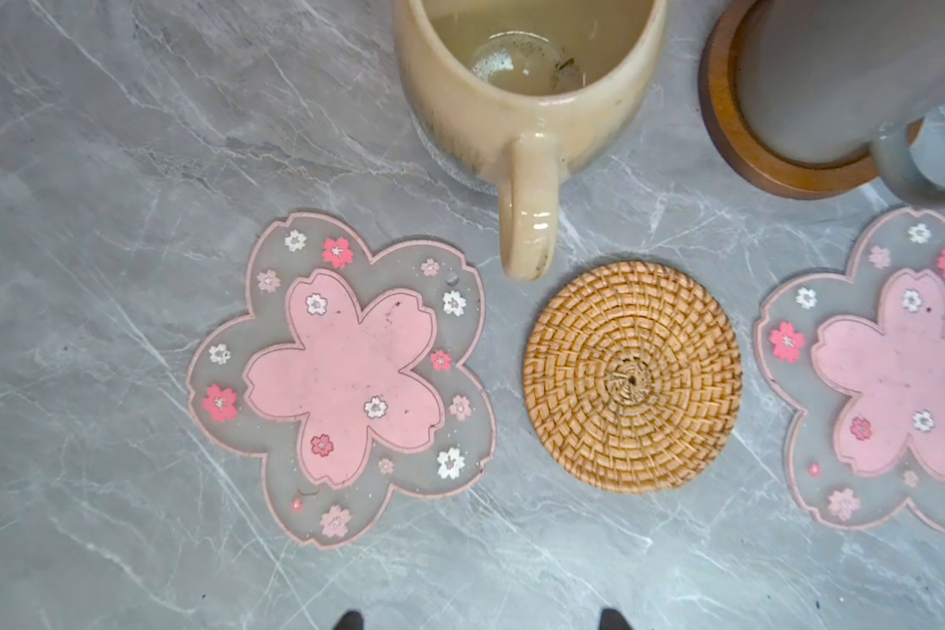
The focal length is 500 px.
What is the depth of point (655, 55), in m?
0.169
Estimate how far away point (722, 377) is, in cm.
24.6
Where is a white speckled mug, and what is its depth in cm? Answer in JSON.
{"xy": [531, 0], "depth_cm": 22.0}
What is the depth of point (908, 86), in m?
0.178
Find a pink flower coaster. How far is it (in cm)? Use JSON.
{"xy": [914, 360], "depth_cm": 25.2}
